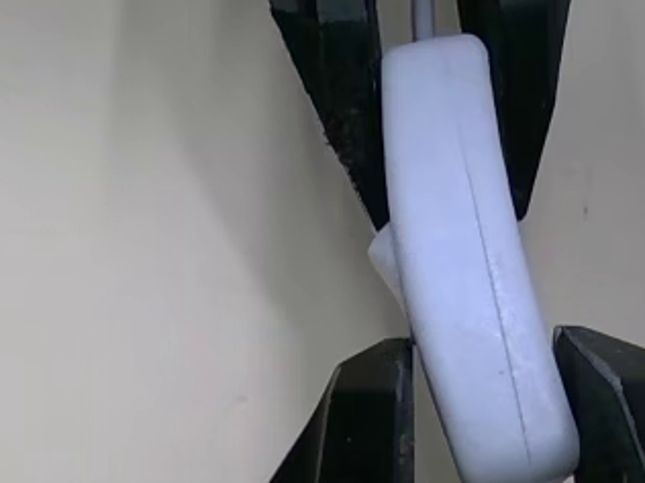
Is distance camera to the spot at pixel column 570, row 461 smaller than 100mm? Yes
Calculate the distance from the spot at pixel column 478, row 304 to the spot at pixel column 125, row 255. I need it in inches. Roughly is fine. 4in
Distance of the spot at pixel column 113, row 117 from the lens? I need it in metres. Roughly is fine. 0.17m
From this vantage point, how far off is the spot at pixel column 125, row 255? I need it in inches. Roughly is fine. 6in
